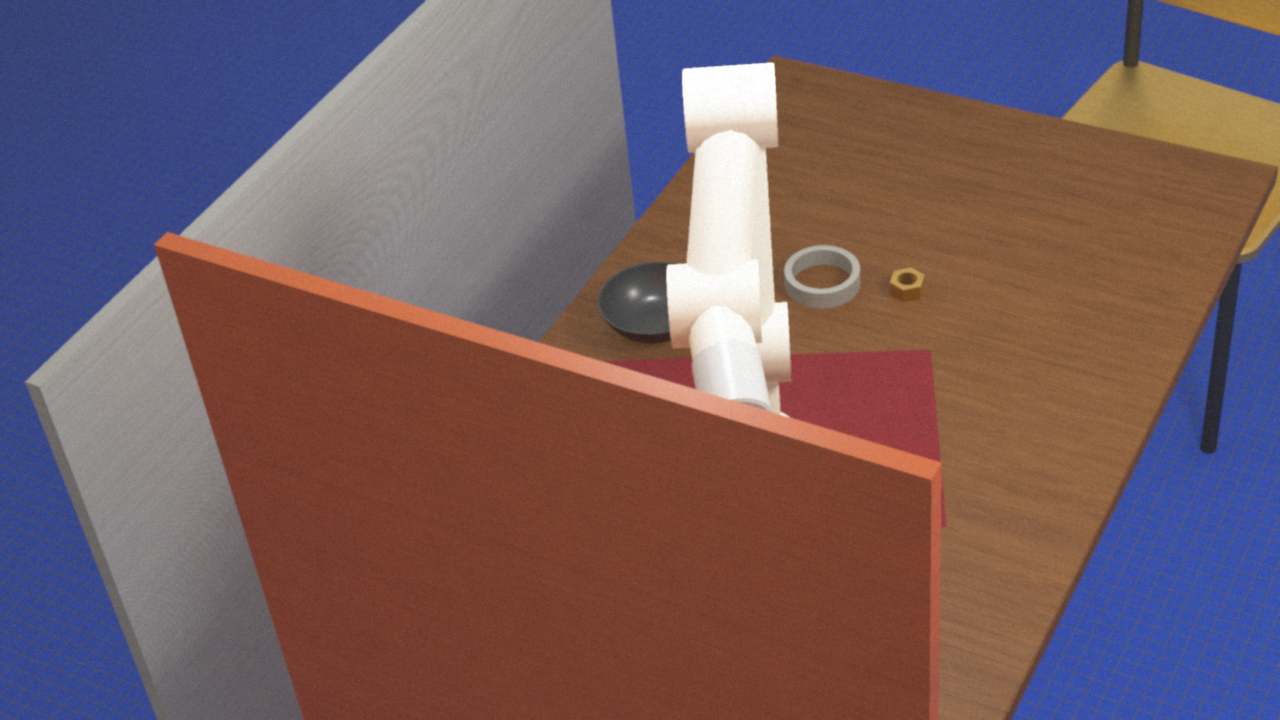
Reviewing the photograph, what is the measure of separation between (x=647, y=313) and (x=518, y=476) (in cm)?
78.6

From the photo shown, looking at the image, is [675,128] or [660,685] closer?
[660,685]

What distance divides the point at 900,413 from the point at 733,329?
1.308 feet

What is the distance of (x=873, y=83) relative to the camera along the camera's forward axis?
9.525 feet

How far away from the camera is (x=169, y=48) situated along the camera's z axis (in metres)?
4.91

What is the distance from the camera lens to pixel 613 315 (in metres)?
2.55

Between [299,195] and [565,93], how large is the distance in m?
0.64

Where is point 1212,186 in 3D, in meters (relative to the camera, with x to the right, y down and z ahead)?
(0.740, -0.224, 2.665)

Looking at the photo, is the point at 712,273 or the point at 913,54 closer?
the point at 712,273

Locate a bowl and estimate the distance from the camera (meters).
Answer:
(638, 302), 2.583 meters

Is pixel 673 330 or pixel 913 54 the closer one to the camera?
pixel 673 330

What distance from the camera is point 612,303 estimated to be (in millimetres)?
2563

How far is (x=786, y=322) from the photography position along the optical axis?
2.21m

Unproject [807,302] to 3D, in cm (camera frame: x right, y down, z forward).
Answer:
(20.8, -7.1, 255.5)

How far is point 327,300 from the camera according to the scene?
178.1cm

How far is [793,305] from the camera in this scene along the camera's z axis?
2564 mm

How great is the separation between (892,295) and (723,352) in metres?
0.56

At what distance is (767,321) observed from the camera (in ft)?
7.25
